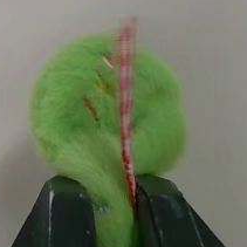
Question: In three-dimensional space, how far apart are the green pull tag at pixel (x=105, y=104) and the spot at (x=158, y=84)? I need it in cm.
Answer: They're about 1.4 cm apart.

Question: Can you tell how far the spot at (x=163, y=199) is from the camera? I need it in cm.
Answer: Around 8.4 cm.

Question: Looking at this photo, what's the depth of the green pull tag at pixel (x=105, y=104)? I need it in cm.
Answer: 10.0 cm from the camera.

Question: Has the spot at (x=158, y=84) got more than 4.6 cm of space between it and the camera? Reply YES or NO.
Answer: YES

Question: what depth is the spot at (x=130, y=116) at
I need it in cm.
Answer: 10.0 cm.

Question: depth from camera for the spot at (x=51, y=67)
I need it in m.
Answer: The camera is 0.105 m from the spot at (x=51, y=67).

